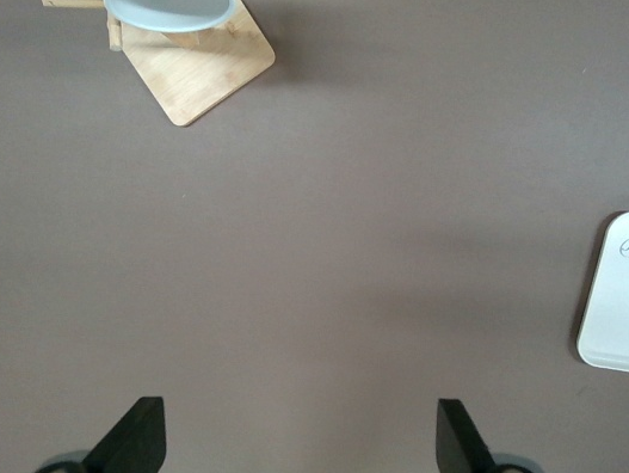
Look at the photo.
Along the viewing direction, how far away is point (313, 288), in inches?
25.4 in
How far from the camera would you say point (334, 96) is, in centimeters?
60.5 cm
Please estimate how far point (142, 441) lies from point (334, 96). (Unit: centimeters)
53.6 cm
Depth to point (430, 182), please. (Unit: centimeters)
61.4 cm
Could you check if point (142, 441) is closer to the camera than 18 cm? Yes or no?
yes
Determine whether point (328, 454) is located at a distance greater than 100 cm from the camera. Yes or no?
no
